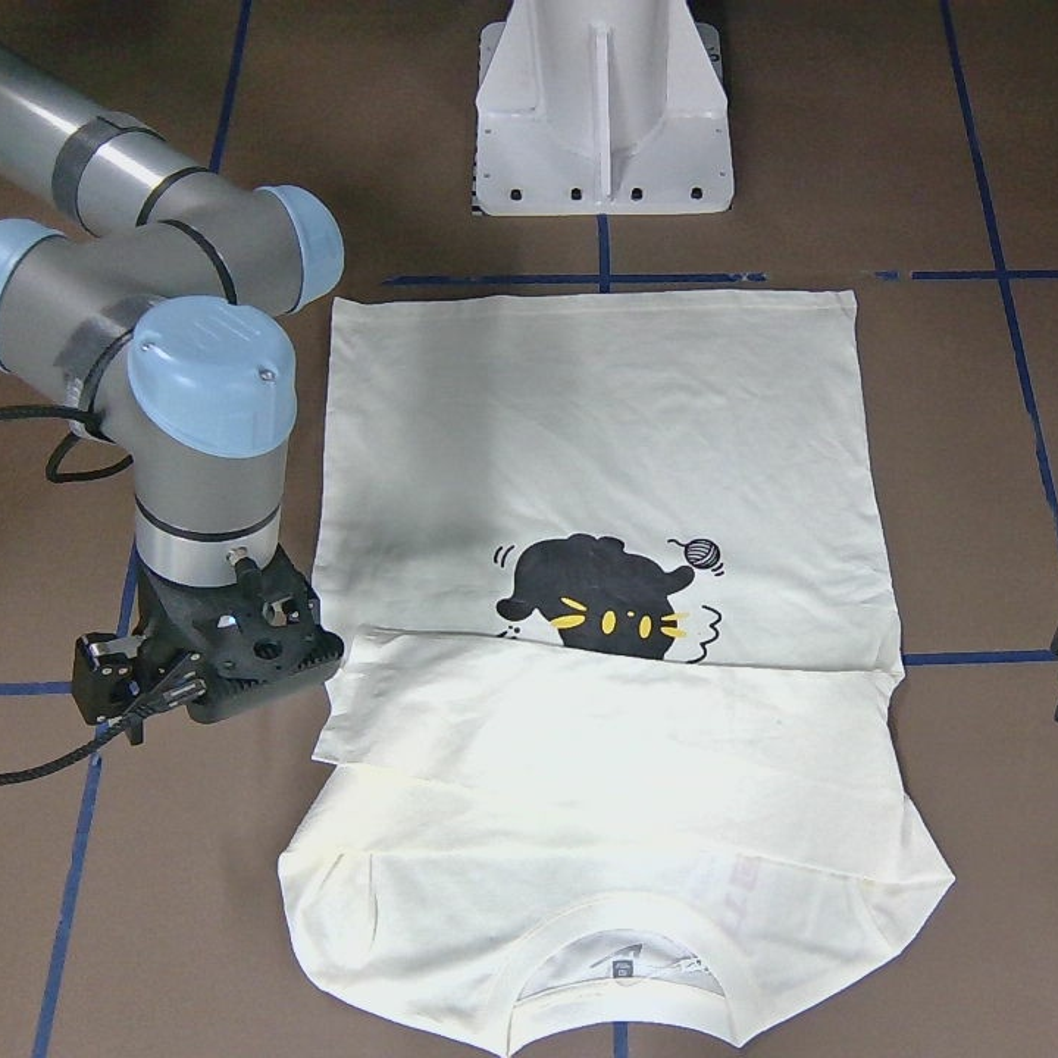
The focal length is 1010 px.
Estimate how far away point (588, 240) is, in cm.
101.8
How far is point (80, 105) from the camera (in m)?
0.639
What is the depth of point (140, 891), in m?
0.749
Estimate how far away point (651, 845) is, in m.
0.775
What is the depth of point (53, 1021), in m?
0.709
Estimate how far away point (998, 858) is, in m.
0.783
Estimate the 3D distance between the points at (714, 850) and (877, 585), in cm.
26.3
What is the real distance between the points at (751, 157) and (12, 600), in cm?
80.5
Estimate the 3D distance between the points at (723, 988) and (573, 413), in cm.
49.7
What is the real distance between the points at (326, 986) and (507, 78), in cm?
84.3
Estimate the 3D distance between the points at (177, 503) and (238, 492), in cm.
3.1
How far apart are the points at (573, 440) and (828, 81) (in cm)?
53.4
